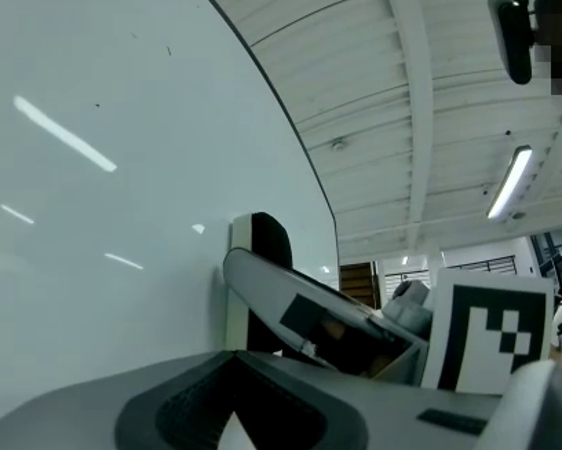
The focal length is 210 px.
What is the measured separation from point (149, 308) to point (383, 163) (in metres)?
2.563

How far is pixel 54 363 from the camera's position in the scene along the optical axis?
0.038 metres

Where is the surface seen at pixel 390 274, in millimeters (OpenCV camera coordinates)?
(2446, 1026, 4418)

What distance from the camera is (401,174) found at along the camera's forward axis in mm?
2372

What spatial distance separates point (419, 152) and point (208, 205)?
251.4 centimetres

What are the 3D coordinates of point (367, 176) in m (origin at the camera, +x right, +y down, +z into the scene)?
(1.008, -0.569, 2.439)

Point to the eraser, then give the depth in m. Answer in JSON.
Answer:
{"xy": [265, 245], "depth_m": 0.161}

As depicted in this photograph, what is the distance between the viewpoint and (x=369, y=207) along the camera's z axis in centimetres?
298.9

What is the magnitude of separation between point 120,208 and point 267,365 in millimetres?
104

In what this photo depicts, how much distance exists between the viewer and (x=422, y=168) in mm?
2234

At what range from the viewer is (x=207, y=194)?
0.500 ft

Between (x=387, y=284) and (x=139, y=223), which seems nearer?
(x=139, y=223)

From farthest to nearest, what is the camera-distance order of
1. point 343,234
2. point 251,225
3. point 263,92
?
point 343,234, point 263,92, point 251,225

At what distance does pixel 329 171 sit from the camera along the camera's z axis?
2.350 metres

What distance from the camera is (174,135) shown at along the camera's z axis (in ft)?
0.429

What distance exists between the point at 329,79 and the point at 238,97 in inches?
61.79

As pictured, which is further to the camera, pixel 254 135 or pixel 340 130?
pixel 340 130

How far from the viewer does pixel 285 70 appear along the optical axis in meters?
1.369
